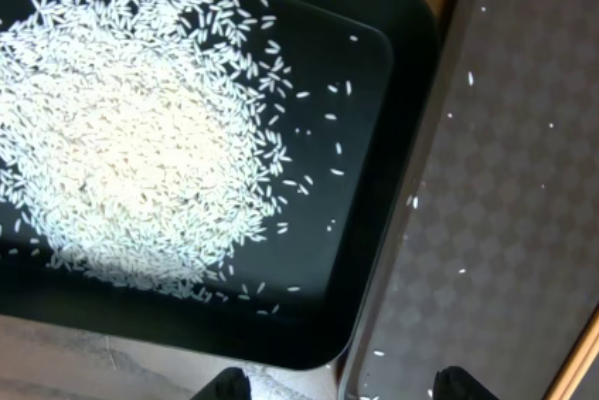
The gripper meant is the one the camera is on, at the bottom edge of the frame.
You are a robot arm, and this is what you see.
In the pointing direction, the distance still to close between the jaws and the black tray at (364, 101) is 18 cm.
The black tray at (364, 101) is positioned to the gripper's right.
